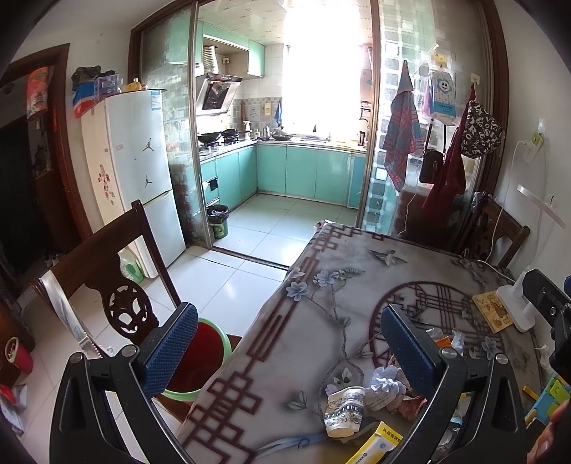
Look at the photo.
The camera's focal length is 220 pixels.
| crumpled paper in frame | yes |
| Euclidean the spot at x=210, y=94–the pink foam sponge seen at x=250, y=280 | no pink foam sponge visible |
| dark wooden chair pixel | x=107, y=286 |
